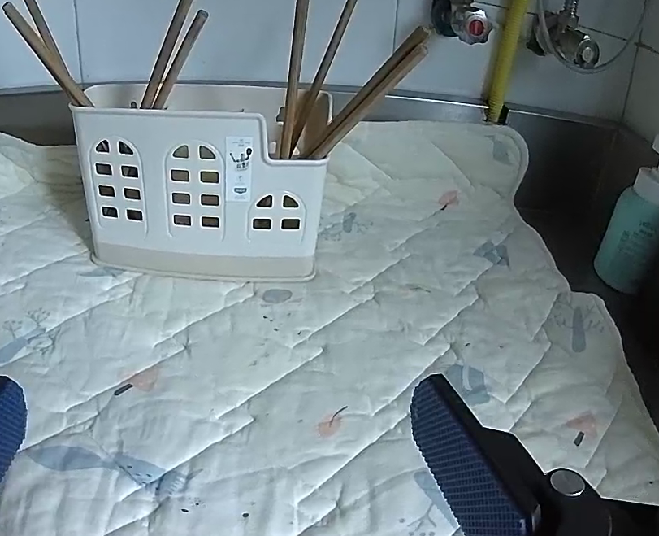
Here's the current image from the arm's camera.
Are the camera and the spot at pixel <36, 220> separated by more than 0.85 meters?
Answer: no
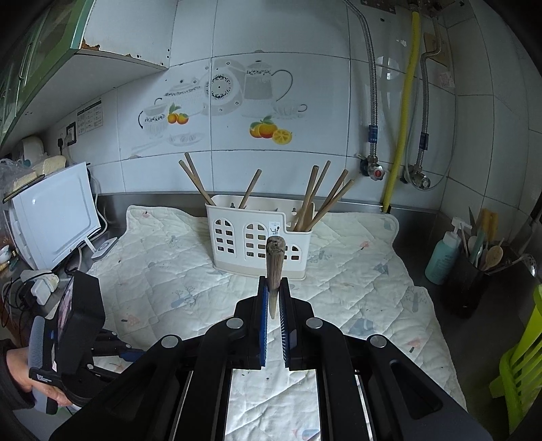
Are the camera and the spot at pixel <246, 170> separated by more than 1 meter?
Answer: no
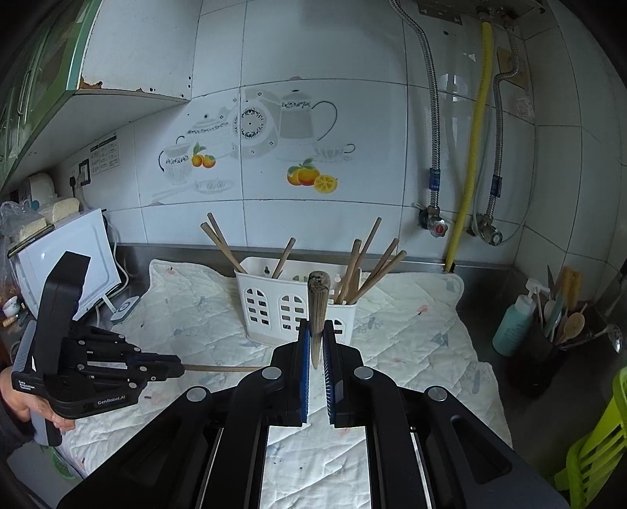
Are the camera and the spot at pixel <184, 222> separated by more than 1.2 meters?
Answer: no
